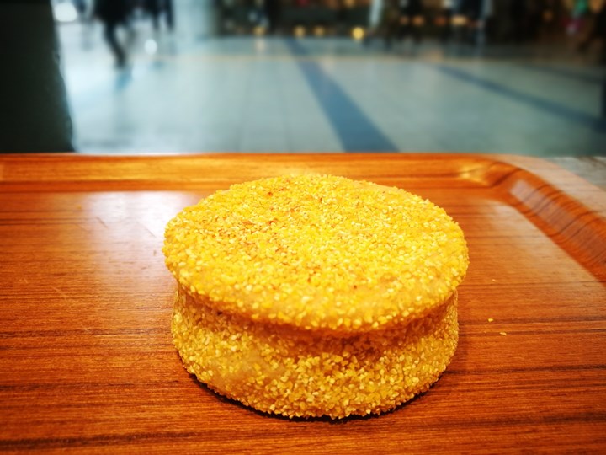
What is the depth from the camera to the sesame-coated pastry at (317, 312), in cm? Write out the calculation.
Opposite edges: (165, 264), (468, 264)
Real span across the view ≈ 9.7 cm
Span in pixels = 468 - 165 = 303 px
Focal length ≈ 470 px
Depth = focal length × real span / span in pixels = 470 × 9.7 / 303 = 15.0 cm
